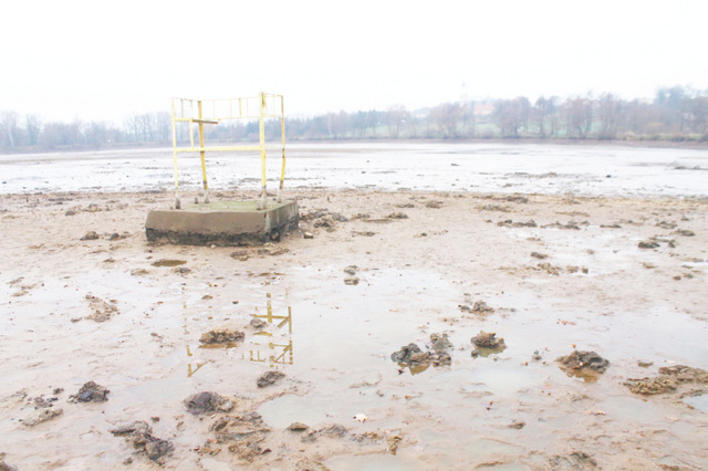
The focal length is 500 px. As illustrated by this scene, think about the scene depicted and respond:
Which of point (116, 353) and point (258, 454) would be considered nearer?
point (258, 454)

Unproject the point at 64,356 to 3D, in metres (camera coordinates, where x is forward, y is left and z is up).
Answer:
(4.45, 2.56, -1.07)

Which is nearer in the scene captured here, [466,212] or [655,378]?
[655,378]

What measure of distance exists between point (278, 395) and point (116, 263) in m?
5.10

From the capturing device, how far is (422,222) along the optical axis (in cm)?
1138

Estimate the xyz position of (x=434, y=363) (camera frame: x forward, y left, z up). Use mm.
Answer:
(4332, -692, -1102)

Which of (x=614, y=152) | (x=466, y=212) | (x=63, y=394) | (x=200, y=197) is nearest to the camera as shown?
(x=63, y=394)

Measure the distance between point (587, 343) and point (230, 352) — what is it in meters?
3.33

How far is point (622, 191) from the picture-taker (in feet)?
58.9

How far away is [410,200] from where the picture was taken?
15062mm

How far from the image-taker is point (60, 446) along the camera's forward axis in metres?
3.14

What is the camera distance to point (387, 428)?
3342 millimetres

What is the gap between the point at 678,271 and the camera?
714 centimetres

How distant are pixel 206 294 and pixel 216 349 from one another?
5.56ft

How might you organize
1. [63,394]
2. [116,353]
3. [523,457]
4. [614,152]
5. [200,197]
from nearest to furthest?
[523,457] → [63,394] → [116,353] → [200,197] → [614,152]

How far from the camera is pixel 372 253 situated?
844 centimetres

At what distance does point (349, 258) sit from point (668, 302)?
440 cm

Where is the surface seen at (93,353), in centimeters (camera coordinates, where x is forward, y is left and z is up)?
(451, 234, -106)

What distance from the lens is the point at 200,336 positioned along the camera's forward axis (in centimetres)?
489

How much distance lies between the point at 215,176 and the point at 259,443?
2512 cm

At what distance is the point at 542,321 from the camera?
5.33m

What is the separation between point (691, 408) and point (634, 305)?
2.38 meters

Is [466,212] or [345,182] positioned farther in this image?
[345,182]
